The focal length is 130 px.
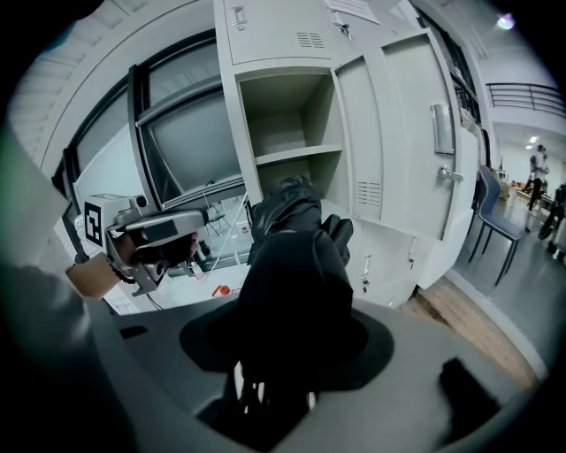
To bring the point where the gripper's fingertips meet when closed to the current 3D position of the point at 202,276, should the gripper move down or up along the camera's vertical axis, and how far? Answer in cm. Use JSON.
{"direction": "down", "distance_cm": 39.3}

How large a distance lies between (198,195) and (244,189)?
37.5cm

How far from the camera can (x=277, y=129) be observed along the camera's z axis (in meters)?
0.599

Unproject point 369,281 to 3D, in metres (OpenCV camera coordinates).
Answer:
(0.379, 0.250, 0.515)

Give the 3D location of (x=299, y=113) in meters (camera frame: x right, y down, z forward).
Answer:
(0.077, -0.581, 0.571)

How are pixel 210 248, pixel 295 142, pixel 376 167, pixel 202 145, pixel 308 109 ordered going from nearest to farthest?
pixel 376 167 < pixel 308 109 < pixel 295 142 < pixel 202 145 < pixel 210 248

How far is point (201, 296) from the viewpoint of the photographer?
0.868m

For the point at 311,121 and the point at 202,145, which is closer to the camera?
the point at 311,121

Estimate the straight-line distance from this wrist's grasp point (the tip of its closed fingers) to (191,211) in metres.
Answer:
0.132

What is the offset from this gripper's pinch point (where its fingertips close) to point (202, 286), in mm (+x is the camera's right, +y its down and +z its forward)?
(-684, 459, 869)

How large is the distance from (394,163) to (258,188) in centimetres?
31.1

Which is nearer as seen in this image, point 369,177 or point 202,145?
point 369,177

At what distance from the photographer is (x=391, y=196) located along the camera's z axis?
252mm

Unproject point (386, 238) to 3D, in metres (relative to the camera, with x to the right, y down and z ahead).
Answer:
(0.384, 0.048, 0.434)

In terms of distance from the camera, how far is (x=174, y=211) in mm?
132

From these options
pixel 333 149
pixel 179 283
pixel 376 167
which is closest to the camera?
pixel 376 167

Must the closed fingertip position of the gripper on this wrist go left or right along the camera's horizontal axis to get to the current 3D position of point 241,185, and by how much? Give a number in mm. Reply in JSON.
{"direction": "left", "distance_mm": 315}

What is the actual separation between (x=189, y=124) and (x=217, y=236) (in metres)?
1.079

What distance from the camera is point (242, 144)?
0.876ft

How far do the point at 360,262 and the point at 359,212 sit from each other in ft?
0.692

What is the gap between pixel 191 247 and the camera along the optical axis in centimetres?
18.2

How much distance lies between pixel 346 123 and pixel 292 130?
424mm

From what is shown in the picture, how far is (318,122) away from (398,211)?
1.406 feet

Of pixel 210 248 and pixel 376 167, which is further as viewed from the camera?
pixel 210 248

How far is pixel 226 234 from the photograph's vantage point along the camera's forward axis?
1299 mm

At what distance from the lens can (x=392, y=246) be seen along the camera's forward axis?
1.504ft

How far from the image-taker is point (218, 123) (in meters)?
0.839
